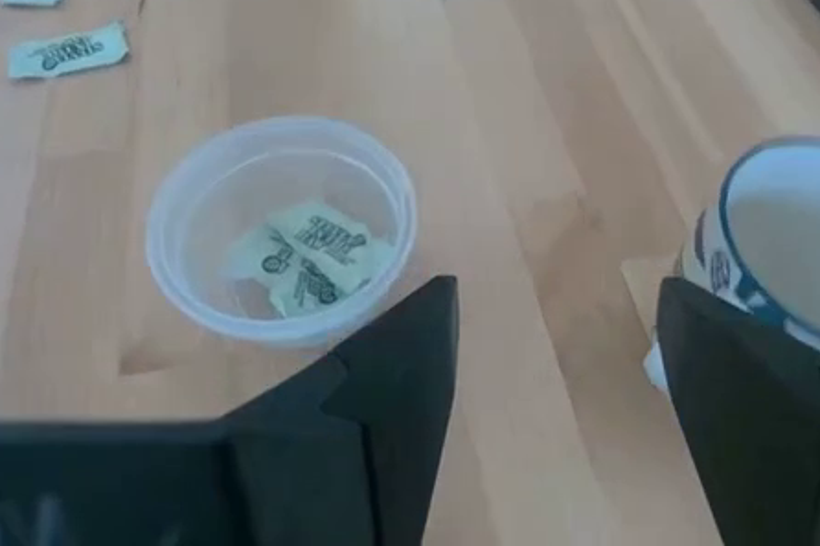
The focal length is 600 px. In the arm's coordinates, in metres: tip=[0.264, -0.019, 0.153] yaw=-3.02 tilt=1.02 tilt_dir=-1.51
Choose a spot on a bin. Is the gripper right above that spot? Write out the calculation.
Bin: pixel (280, 225)
Where the gripper would land: (490, 505)
Error right in the image ≈ -0.103 m
Error up in the image ≈ 0.114 m
Image right, in the arm's axes = (cos(yaw), sin(yaw)) = (cos(-3.02), sin(-3.02)) = (-0.993, -0.121)
Image up, in the arm's axes = (-sin(yaw), cos(yaw)) = (0.121, -0.993)
Move = error right * image right + error up * image up = -0.103 * (-0.993, -0.121) + 0.114 * (0.121, -0.993) = (0.116, -0.101) m
New position = tip + move = (0.264, -0.019) + (0.116, -0.101) = (0.380, -0.120) m
Distance to move = sqrt(0.116^2 + (-0.101)^2) = 0.154 m
Lined up (within 0.02 m)? 0.154 >= 0.02, so no
